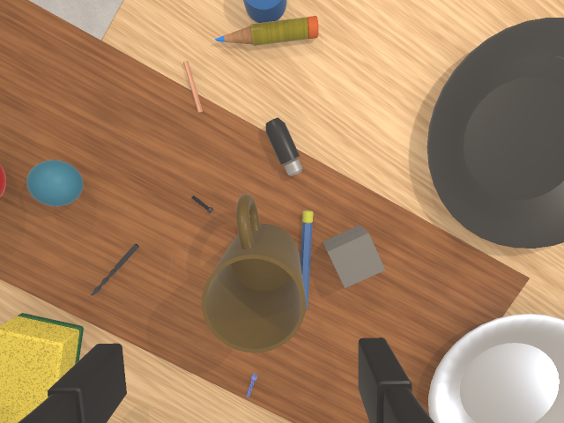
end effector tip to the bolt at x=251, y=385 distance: 275 mm.
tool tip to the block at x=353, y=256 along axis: 181 mm.
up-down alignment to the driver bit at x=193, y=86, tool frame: Up by 142 mm.
